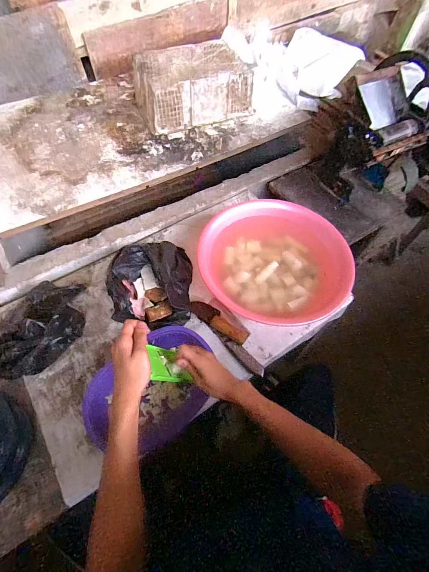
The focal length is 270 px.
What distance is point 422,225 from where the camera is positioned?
1362mm

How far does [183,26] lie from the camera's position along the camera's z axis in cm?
141.4

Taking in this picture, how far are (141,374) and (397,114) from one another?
1037mm

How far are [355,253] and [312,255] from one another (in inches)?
25.84

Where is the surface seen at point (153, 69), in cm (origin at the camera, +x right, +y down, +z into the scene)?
(-25.8, -91.3, 117.2)

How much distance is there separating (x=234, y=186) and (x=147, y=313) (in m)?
0.579

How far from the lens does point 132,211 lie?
170.0cm

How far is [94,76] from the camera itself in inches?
53.04

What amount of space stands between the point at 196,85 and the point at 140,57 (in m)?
0.304

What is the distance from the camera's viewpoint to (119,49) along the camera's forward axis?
1312 mm

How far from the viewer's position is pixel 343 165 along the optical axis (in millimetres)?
916

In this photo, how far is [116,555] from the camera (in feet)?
1.015

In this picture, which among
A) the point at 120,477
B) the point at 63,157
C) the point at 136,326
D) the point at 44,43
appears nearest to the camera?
the point at 120,477

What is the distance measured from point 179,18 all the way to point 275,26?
0.679 metres

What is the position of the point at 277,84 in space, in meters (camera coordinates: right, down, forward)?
(0.367, -1.174, 1.631)

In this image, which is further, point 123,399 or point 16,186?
point 16,186

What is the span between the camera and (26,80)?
3.916 feet

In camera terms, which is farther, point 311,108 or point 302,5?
point 302,5

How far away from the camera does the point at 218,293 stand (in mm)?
704

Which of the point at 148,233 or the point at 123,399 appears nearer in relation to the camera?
the point at 123,399

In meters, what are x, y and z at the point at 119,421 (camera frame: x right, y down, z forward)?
(-0.137, 0.195, 0.385)

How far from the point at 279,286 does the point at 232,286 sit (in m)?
0.133

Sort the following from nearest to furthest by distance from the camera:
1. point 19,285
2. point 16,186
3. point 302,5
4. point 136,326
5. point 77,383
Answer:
point 136,326
point 77,383
point 19,285
point 16,186
point 302,5
